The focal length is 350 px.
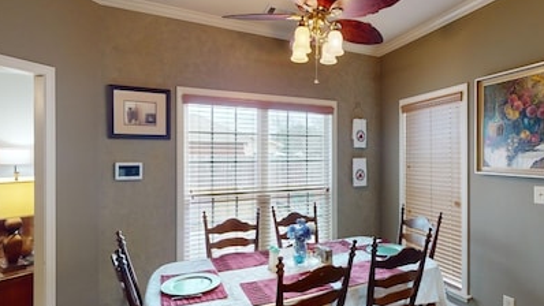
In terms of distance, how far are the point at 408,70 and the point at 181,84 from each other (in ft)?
7.45

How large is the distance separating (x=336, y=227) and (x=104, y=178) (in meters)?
2.28

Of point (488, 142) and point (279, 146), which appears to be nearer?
point (488, 142)

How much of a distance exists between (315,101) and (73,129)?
2.18 metres

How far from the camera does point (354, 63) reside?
398 cm

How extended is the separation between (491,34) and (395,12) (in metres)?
0.84

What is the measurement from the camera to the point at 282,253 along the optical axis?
8.09 ft

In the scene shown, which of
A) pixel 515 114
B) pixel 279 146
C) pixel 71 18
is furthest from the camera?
pixel 279 146

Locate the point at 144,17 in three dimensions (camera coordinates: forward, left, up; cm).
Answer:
(331, 105, 113)

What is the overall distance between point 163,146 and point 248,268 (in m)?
1.53

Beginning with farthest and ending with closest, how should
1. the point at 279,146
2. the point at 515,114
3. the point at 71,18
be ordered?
the point at 279,146 → the point at 71,18 → the point at 515,114

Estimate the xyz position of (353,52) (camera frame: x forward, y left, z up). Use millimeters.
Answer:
(3975, -945, 1114)

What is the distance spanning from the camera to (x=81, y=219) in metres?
2.93

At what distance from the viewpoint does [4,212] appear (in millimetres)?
2963

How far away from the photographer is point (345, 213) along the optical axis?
3827 mm

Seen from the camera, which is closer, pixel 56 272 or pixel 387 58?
pixel 56 272

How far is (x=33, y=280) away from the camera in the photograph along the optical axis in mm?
2871

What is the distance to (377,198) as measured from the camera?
400 cm

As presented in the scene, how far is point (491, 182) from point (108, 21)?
340 cm

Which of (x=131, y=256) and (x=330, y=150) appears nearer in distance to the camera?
(x=131, y=256)

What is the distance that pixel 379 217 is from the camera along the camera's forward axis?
398 centimetres

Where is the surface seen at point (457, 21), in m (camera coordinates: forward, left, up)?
(3.02, -1.65, 1.16)

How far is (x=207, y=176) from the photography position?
345 centimetres
